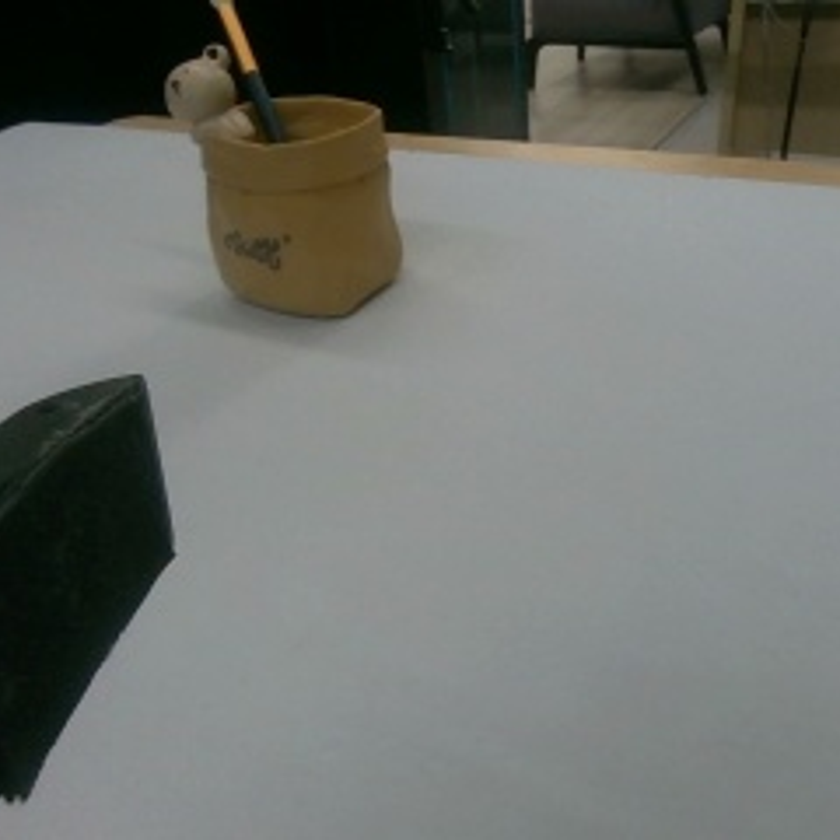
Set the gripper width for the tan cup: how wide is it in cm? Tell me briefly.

My estimate is 7.8 cm.

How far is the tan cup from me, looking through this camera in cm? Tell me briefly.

Approximately 30.7 cm.

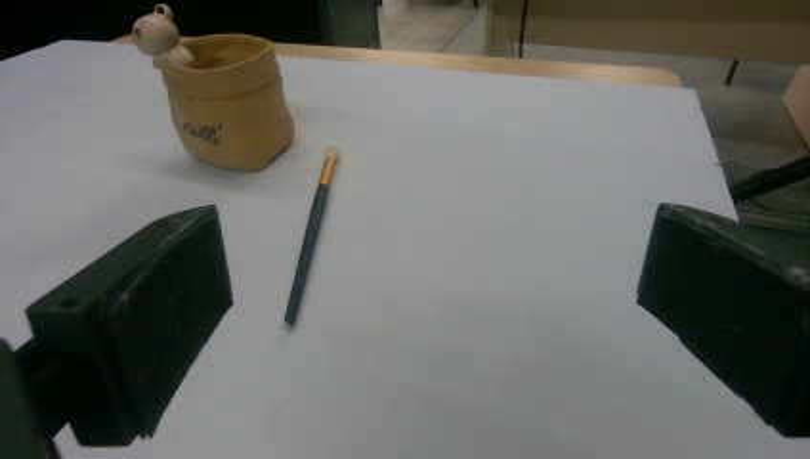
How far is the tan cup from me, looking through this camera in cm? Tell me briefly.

Approximately 27.8 cm.

